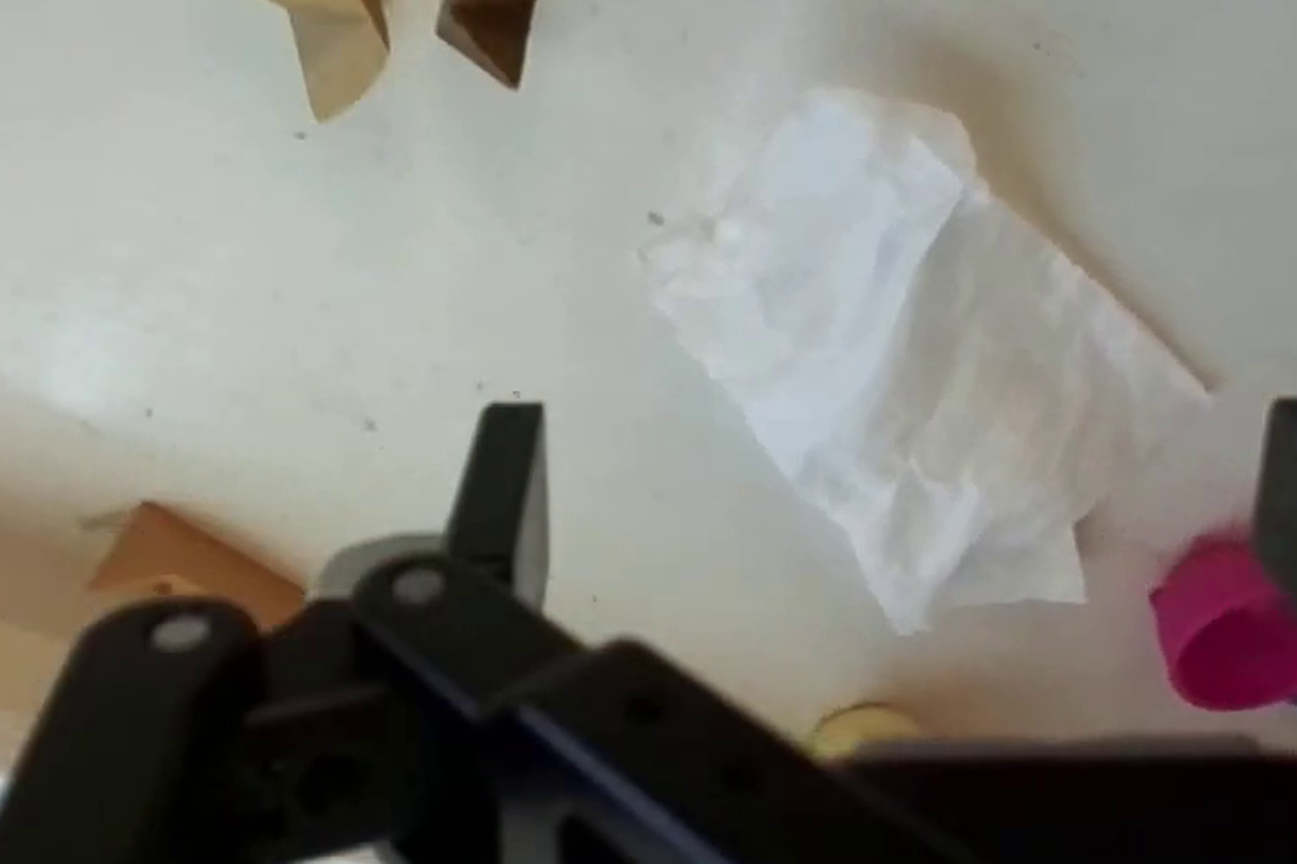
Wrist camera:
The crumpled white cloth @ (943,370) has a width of 9.9cm.
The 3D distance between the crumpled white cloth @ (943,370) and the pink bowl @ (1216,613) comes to 13.6cm.
